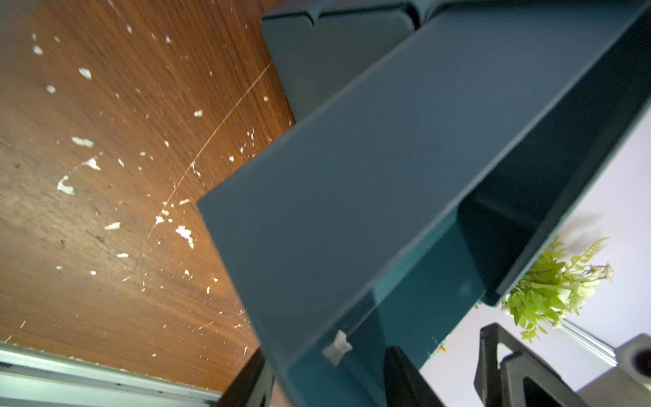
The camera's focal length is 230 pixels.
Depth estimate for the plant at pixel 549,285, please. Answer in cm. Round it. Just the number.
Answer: 45
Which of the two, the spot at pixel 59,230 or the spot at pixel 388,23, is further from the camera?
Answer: spot at pixel 59,230
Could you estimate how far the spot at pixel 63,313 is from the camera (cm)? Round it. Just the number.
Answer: 19
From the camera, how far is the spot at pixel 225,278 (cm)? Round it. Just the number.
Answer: 29
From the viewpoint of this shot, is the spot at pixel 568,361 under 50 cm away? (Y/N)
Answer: N
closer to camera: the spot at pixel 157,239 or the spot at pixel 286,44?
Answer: spot at pixel 286,44
